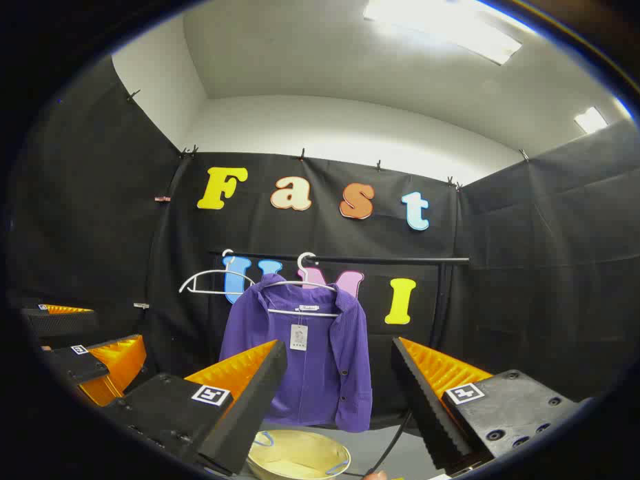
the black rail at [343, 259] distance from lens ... 56.1cm
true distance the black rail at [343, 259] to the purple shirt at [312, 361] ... 37.4cm
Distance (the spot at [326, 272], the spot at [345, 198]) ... 49.0cm
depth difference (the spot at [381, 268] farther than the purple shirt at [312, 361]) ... 57.9cm
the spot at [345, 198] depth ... 125.1cm
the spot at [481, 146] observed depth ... 191.9cm
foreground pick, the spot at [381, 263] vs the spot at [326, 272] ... the spot at [381, 263]
